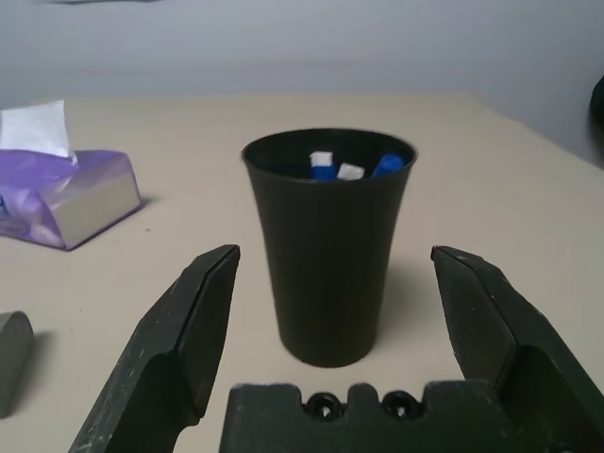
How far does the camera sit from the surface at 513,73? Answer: approx. 50.9 in
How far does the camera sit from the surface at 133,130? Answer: approx. 28.5 in
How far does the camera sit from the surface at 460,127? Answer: approx. 26.1 in
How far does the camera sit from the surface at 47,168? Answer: approx. 13.0 in
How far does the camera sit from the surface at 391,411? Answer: approx. 2.5 in
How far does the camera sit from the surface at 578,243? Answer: approx. 12.2 in
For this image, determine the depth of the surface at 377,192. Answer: approx. 6.1 in
